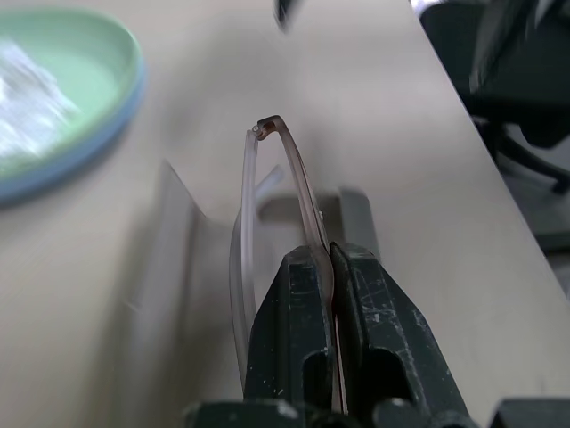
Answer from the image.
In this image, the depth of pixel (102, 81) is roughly 23cm.
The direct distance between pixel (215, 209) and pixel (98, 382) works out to 9cm.
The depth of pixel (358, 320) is 7cm.
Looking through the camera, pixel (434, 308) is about 16cm away.
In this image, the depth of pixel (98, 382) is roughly 14cm.
